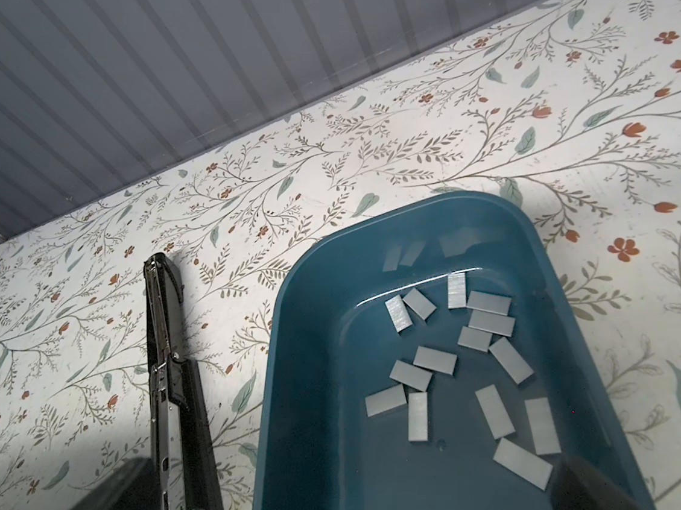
Quick one: left or right to line the gripper up with the black stapler located at 180,418? left
Express, in the camera's frame, the shift needed to bring the teal tray located at 281,348 to the location of the black stapler located at 180,418: left/right, up/down, forward/back. left 8.5 cm, down 6.1 cm, forward 5.4 cm
